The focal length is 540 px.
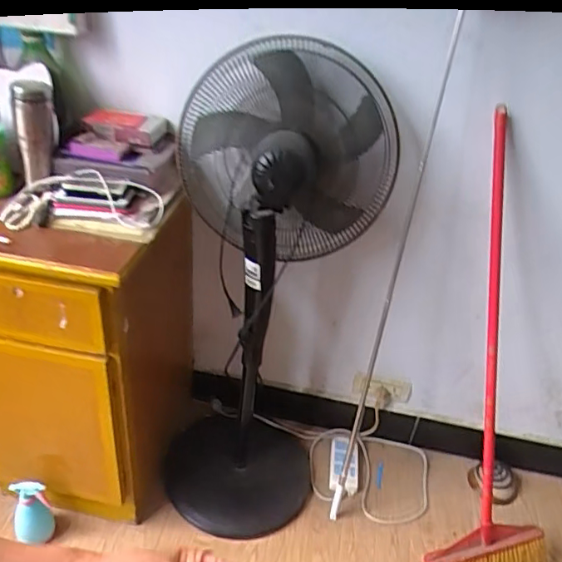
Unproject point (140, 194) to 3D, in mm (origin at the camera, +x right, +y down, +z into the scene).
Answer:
(-286, -176, 1112)

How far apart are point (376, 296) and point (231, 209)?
39.8 centimetres

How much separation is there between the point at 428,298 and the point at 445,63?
0.606m

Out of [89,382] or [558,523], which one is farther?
[558,523]

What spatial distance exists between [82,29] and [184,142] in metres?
0.351

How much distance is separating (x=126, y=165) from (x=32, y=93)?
213 mm

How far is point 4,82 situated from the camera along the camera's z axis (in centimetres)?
109.4

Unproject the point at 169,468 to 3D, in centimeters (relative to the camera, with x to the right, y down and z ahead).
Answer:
(-33.2, 55.7, 161.7)

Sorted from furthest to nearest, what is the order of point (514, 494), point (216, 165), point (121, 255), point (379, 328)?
1. point (514, 494)
2. point (379, 328)
3. point (216, 165)
4. point (121, 255)

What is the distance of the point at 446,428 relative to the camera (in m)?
1.571

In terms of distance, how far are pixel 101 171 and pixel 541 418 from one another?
4.350ft

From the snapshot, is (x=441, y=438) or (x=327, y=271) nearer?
(x=327, y=271)

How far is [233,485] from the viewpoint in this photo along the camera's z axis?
154.4 cm

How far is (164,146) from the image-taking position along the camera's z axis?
1.230m

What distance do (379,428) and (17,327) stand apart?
1074 mm

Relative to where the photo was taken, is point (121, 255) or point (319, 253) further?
point (319, 253)

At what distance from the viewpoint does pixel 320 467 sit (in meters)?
1.510

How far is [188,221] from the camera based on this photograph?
1.287 metres

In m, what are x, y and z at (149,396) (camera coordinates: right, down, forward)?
(-0.401, 0.351, 1.658)

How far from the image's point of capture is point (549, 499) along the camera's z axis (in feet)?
4.991

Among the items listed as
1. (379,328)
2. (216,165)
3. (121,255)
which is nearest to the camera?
(121,255)

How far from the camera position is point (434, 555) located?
1.270 m

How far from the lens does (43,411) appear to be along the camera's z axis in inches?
46.88
